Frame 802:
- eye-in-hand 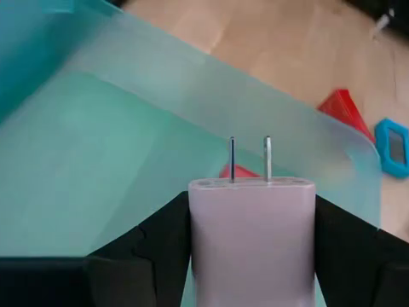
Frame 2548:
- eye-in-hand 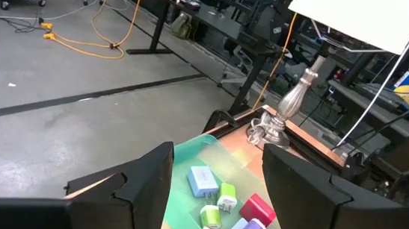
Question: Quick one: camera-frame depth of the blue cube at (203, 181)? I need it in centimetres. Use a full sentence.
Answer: Looking through the camera, the blue cube at (203, 181) is about 47.8 cm away.

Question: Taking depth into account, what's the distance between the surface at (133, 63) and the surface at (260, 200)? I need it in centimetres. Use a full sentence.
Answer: Between the surface at (133, 63) and the surface at (260, 200), the distance is 247.5 cm.

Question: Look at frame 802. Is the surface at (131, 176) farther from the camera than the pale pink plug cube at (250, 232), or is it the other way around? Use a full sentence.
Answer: Of the surface at (131, 176) and the pale pink plug cube at (250, 232), the one sitting further away is the surface at (131, 176).

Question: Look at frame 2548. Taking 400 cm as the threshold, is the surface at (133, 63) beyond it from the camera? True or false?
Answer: false

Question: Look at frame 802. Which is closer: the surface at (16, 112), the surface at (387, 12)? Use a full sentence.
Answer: From the camera's viewpoint, the closer of the surface at (16, 112) and the surface at (387, 12) is the surface at (16, 112).

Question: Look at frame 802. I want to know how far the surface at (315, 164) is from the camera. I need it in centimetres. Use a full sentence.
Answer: The depth of the surface at (315, 164) is 24.0 cm.

